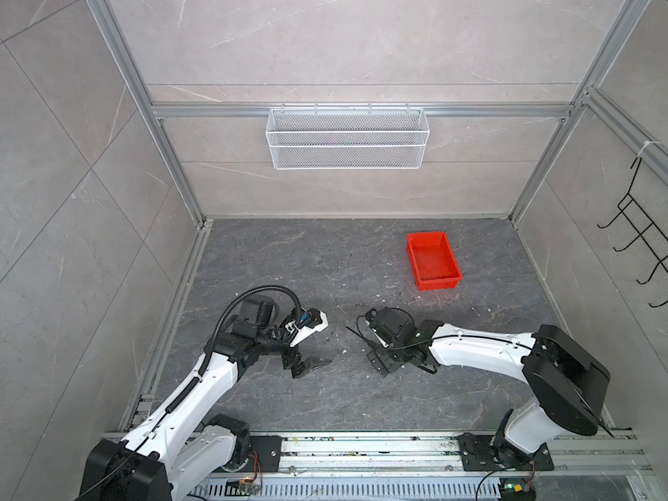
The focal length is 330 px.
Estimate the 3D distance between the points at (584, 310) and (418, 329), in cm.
61.8
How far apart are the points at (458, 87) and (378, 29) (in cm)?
27.1
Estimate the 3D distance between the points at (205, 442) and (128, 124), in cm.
79.1
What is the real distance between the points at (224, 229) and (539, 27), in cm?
109.6
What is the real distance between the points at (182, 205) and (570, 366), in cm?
117.8
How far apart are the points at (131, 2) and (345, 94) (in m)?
0.533
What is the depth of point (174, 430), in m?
0.443
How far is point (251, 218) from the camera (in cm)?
123.8
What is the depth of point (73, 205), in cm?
69.2
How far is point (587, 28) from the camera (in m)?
0.802
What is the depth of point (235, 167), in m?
1.104
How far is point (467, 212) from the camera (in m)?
1.265
